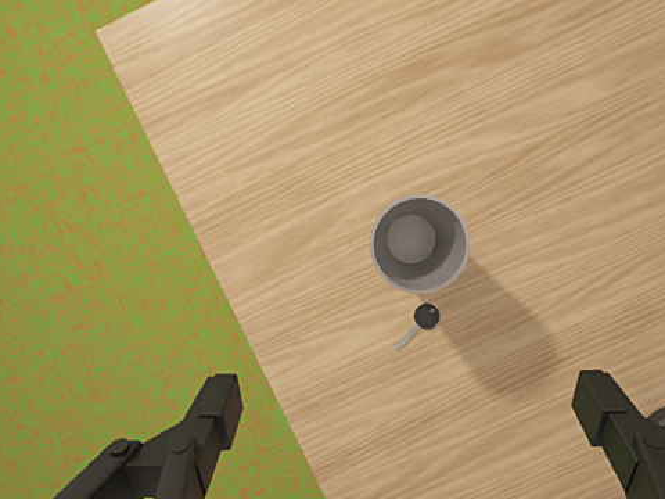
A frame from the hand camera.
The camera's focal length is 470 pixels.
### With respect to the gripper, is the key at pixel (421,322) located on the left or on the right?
Right.

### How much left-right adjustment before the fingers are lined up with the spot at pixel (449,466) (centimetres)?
Right by 6.9 centimeters.

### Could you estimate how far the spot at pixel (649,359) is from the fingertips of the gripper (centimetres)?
42.4 centimeters.

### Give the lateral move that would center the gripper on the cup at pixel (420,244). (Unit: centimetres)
Right by 3.7 centimeters.

